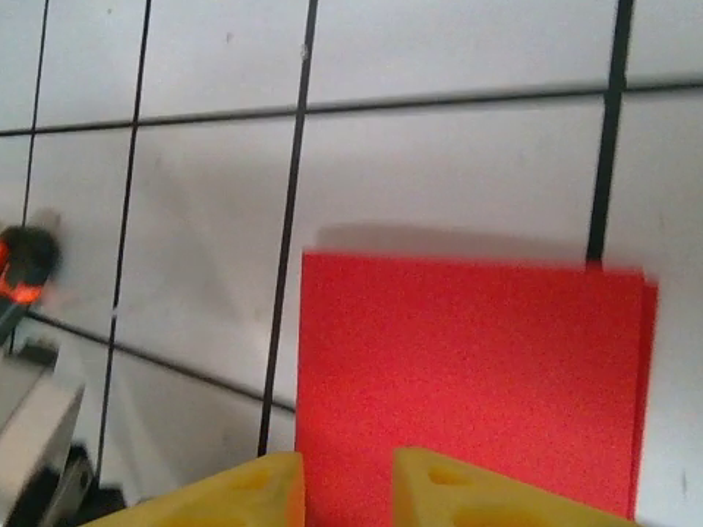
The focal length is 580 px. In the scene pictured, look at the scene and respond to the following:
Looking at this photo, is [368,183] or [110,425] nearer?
[368,183]

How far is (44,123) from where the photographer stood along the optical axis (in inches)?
12.10

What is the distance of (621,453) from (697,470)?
0.049ft

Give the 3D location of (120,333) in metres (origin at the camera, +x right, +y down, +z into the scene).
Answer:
(-0.103, 0.031, 0.255)

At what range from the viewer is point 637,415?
0.132 metres

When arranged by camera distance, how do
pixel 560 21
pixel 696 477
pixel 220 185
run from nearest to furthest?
pixel 696 477 < pixel 560 21 < pixel 220 185

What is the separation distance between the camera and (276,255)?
0.657 ft

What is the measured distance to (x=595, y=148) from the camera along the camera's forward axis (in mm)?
140

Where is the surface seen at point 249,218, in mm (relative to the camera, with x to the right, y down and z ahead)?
(-37, -16, 209)

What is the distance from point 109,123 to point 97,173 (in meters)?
0.024

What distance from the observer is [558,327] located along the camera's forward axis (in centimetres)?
14.3

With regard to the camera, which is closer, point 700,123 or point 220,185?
point 700,123

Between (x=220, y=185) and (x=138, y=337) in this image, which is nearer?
(x=220, y=185)

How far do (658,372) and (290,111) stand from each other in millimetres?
137

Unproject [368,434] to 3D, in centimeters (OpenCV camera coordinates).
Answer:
(0.5, 5.1, 17.4)

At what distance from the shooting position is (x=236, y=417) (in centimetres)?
20.8

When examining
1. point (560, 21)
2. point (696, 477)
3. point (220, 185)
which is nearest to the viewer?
point (696, 477)

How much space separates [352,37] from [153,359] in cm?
15.0

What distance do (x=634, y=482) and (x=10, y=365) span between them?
5.69 inches

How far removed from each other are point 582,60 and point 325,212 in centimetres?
8.6

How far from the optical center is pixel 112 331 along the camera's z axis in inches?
10.18

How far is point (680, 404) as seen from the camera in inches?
5.00

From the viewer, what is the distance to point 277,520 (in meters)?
0.068
